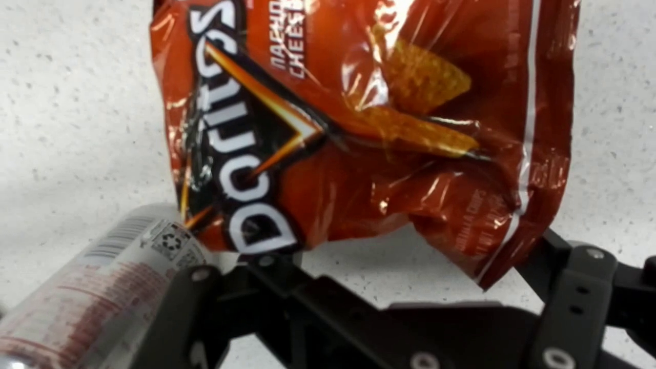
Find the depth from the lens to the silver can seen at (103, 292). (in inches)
5.6

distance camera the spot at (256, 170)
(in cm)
11.0

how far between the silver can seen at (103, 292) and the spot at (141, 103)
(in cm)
8.6

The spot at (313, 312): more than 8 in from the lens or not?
Nope.

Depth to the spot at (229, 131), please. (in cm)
10.8

